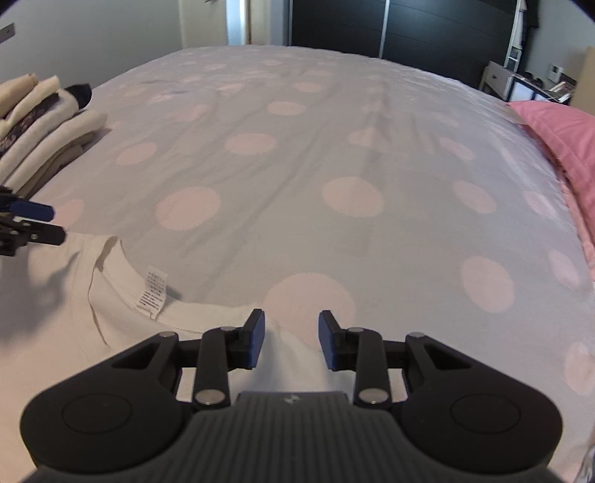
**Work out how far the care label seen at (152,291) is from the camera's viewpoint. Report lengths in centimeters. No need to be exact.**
18

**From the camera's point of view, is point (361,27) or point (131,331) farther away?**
point (361,27)

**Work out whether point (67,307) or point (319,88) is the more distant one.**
point (319,88)

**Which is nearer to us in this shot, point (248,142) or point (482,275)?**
point (482,275)

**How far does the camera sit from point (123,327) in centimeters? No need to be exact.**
18

